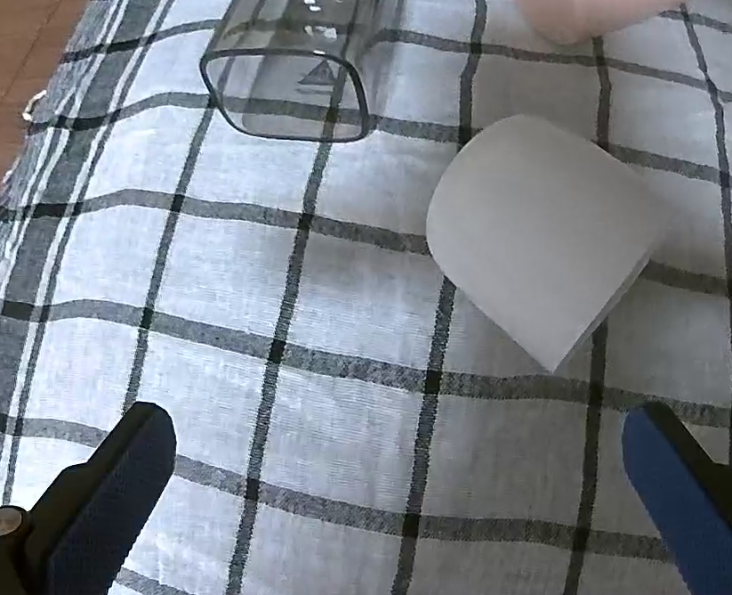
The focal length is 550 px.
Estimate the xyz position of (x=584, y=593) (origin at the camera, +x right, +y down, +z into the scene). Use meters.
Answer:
(0.076, 0.108, 0.165)

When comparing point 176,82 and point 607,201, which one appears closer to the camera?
point 607,201

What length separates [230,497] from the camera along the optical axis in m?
0.19

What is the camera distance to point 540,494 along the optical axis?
17.9cm

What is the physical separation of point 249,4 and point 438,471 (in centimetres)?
19.7

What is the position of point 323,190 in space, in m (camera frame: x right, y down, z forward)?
(-0.018, -0.045, 0.226)

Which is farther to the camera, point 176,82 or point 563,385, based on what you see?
point 176,82

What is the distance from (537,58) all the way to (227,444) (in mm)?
219

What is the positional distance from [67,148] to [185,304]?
0.12m

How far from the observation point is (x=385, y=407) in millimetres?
196

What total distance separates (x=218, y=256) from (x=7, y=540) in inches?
6.64

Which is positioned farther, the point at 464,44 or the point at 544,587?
the point at 464,44

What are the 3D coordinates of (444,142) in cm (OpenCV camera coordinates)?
(3.3, -6.6, 22.6)

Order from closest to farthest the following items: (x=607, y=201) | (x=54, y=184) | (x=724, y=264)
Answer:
(x=607, y=201) < (x=724, y=264) < (x=54, y=184)

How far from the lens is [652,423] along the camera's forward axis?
94 millimetres

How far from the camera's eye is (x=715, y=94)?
21.5 centimetres

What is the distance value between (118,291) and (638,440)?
0.21 metres

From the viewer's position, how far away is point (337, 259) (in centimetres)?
21.6

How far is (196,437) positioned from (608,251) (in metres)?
0.16

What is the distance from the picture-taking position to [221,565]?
0.18m

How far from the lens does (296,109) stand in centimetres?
24.0

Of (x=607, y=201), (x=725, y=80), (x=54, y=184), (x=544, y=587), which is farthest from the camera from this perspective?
(x=54, y=184)

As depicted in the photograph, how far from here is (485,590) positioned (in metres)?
0.17
